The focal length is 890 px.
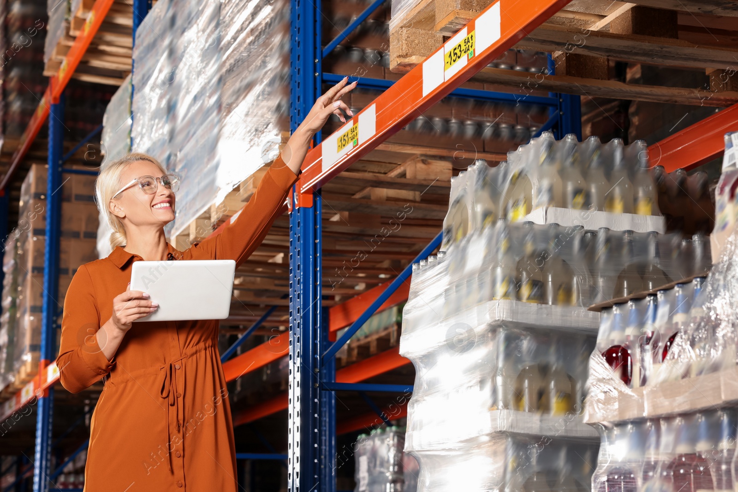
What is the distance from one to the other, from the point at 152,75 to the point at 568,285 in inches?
183

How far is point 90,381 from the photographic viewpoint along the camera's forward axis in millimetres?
2586

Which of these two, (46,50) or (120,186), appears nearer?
(120,186)

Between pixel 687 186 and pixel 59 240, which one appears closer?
pixel 687 186

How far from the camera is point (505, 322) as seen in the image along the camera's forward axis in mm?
2537

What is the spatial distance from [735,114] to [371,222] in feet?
7.48

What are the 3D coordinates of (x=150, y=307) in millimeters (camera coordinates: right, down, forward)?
(-601, 169, 2453)

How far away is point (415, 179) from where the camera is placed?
14.6 ft

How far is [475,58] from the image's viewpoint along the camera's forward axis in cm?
286

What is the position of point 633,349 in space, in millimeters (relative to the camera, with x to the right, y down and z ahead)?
(647, 252, 2180)

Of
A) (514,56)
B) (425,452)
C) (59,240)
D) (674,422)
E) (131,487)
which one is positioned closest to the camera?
(674,422)

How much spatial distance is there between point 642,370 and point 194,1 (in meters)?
4.20

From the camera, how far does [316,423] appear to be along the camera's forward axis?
409 centimetres

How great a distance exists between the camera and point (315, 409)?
13.4ft

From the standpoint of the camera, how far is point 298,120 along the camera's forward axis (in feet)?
13.8

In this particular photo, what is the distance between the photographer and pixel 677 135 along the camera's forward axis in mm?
3742

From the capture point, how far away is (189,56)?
18.3 ft

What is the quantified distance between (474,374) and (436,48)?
4.36ft

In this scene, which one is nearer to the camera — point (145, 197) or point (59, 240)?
point (145, 197)

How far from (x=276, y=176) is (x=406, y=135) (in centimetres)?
131

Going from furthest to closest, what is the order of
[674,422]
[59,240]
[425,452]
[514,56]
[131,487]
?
[59,240] > [514,56] > [425,452] > [131,487] > [674,422]

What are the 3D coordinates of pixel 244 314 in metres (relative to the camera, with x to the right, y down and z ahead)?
(-1.12, 0.61, 7.98)

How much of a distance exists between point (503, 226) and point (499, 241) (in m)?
0.05
